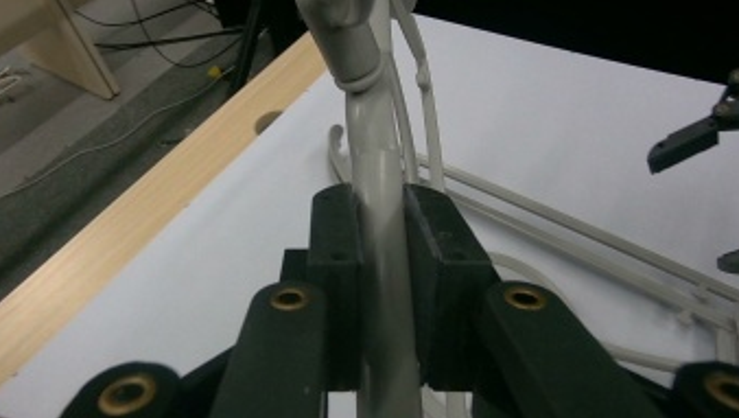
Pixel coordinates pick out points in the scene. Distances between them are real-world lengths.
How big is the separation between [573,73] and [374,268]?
52.0cm

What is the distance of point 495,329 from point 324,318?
25 millimetres

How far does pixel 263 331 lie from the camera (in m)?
0.07

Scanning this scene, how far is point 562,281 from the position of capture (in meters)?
0.39

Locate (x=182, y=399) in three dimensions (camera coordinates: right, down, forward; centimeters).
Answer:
(-2.4, 2.4, 6.0)

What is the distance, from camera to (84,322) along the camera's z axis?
390mm

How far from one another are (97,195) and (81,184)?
84 millimetres

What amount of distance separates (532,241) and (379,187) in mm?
333

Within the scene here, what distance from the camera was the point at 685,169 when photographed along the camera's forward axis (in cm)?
44.7

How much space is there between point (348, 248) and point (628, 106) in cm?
50.9

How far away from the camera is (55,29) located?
141.2cm

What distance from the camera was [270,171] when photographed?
0.48 meters

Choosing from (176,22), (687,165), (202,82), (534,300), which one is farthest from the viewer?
(176,22)

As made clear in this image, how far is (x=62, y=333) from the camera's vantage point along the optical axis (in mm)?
384

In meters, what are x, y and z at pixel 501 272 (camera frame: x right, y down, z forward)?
(0.107, 0.051, 0.397)

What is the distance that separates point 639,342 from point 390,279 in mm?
335

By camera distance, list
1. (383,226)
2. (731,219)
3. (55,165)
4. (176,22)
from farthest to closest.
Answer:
(176,22), (55,165), (731,219), (383,226)

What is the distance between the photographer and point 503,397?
71mm

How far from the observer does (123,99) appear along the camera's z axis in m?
1.63

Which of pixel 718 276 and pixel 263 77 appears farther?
pixel 263 77

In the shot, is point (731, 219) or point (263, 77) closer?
point (731, 219)

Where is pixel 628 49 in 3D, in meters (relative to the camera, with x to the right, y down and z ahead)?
(0.487, -0.302, 0.911)

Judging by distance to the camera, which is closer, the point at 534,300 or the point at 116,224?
the point at 534,300
